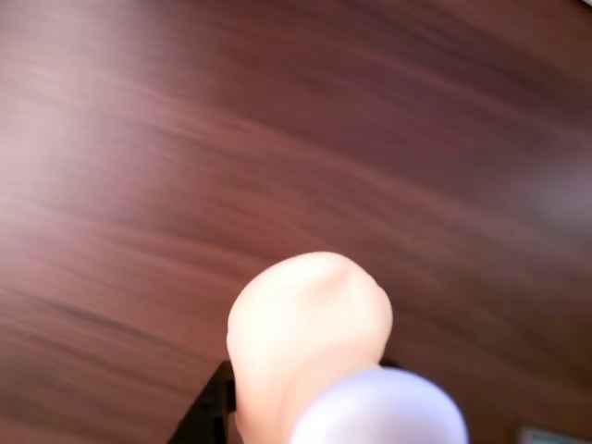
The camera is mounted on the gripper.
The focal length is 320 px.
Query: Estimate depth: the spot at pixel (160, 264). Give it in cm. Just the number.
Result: 14.4
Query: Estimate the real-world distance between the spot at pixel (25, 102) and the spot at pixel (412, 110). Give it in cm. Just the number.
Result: 17.5
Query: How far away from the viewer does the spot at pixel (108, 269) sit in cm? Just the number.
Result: 14.1
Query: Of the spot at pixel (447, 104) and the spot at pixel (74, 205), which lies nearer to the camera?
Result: spot at pixel (74, 205)
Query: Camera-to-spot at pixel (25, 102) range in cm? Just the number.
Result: 13.6
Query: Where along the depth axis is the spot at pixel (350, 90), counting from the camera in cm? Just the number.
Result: 15.5
